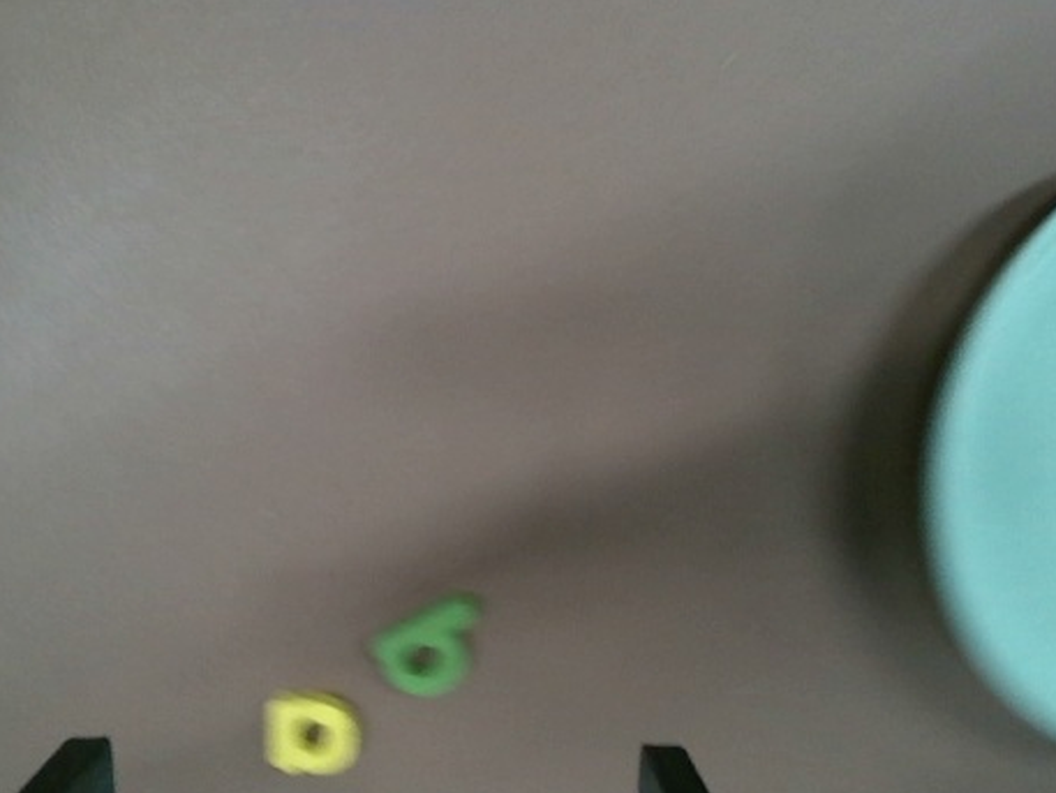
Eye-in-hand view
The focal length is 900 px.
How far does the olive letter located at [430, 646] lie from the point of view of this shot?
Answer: Around 28.1 cm.
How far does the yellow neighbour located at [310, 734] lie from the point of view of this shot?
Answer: Around 28.9 cm.
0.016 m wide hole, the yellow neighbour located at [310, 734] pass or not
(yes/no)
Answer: No.
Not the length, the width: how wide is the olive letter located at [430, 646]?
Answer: Around 3.1 cm.
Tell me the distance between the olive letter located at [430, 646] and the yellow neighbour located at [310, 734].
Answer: Around 5.0 cm.
